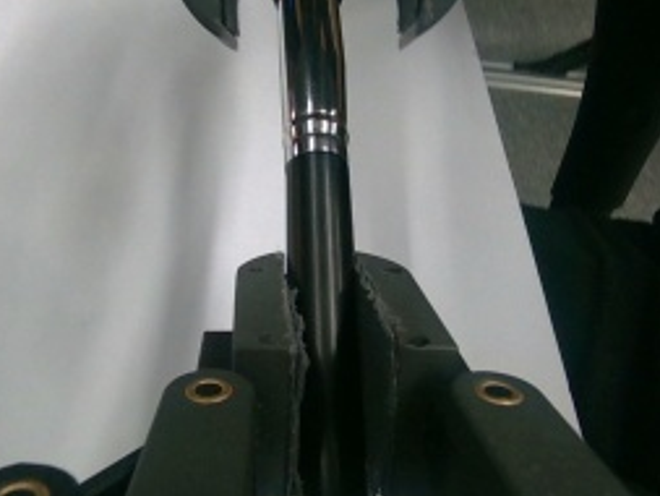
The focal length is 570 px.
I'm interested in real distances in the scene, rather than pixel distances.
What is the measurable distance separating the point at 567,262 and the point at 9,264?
11.14 inches

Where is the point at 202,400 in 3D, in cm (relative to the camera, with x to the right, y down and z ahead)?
(-1.6, 1.9, 6.8)

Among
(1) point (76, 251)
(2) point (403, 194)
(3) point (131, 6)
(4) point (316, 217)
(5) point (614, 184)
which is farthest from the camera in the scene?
(5) point (614, 184)

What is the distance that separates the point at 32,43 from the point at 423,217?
18.7 cm

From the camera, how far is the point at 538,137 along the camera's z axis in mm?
1357

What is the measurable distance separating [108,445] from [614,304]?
257 mm

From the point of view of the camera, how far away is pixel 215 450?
0.195 feet

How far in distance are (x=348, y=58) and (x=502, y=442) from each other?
0.766ft

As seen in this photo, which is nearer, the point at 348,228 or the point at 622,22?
the point at 348,228

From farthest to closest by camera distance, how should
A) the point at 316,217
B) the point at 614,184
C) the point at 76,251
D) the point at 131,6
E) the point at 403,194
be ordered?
1. the point at 614,184
2. the point at 131,6
3. the point at 403,194
4. the point at 76,251
5. the point at 316,217

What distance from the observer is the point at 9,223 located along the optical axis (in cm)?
18.7

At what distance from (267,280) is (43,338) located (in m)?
0.104

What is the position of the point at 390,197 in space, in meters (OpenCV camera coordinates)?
(0.022, -0.019, 0.223)

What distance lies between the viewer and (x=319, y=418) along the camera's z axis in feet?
0.288

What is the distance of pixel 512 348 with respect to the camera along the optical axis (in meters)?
0.192

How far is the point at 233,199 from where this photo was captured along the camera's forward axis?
0.209 m

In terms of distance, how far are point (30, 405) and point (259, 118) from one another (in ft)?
0.465

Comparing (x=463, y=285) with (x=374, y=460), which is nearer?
(x=374, y=460)

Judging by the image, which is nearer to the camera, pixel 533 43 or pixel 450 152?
pixel 450 152

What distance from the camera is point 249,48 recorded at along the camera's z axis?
0.263 m

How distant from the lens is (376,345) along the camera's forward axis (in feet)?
0.278

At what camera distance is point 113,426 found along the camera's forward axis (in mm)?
154

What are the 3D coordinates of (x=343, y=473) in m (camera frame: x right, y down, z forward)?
(0.002, 0.034, 0.085)
